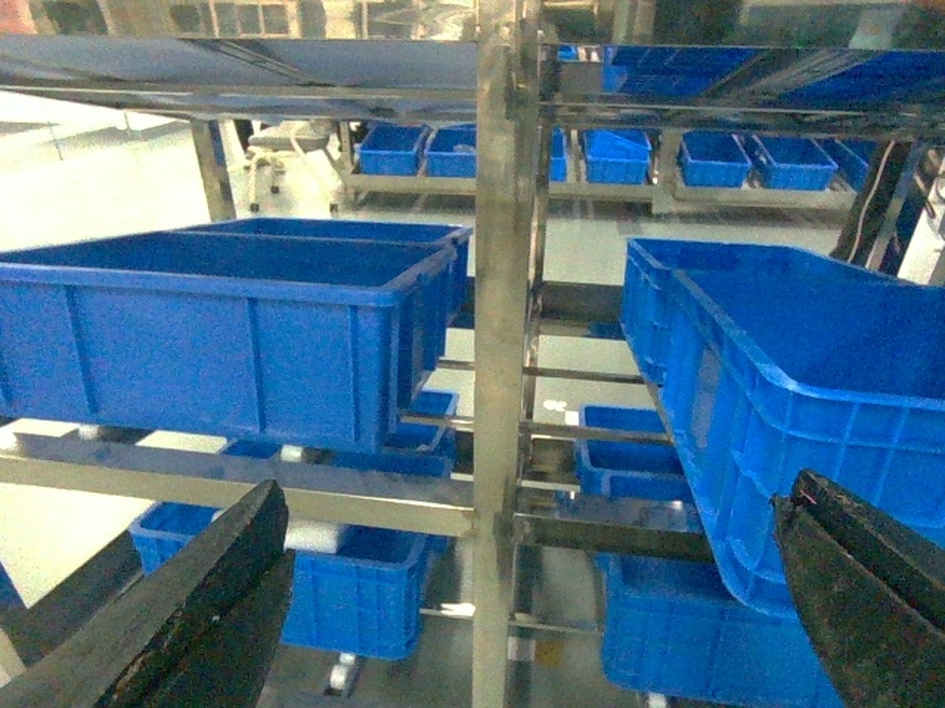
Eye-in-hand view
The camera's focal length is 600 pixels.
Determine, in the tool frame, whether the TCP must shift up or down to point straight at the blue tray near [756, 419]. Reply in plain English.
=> Go down.
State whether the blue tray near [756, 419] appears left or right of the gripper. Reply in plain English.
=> Right, no doubt.
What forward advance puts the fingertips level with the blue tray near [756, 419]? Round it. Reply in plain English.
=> About 26 centimeters along the axis.
